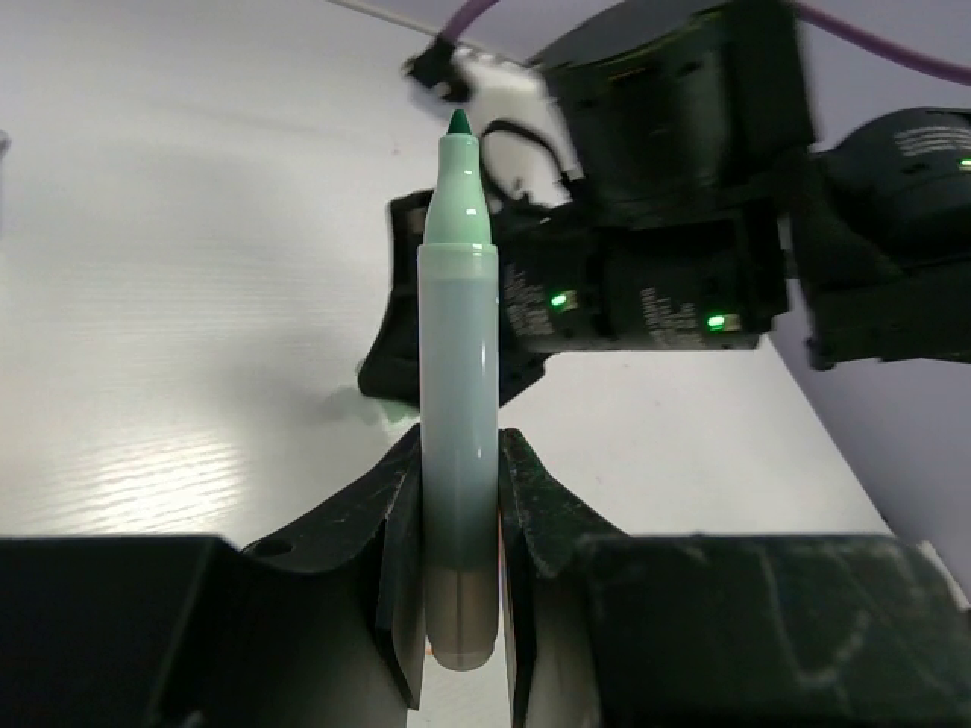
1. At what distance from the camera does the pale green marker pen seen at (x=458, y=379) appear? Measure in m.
The depth is 0.102 meters.
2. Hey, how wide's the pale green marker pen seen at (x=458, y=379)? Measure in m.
I'd say 0.014 meters.
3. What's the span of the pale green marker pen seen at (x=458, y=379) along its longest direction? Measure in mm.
101 millimeters, roughly.
